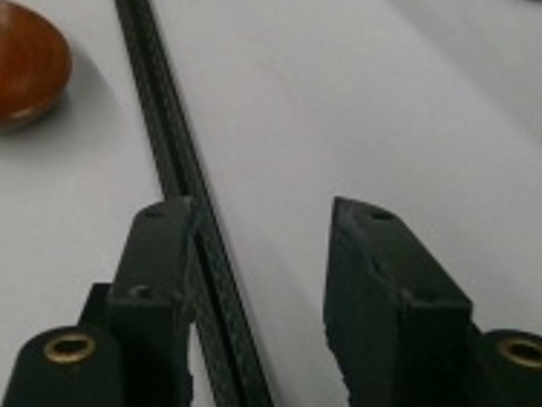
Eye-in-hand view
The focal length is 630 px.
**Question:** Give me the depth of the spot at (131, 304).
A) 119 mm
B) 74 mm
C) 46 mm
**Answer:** B

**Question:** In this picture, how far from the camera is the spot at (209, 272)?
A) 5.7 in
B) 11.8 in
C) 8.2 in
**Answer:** A

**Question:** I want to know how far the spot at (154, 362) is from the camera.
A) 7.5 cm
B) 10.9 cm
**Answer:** A

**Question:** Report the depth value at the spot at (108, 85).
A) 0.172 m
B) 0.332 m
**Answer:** A

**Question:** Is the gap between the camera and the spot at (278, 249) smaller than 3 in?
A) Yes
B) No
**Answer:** B

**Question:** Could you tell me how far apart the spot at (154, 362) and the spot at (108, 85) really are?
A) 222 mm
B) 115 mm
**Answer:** B

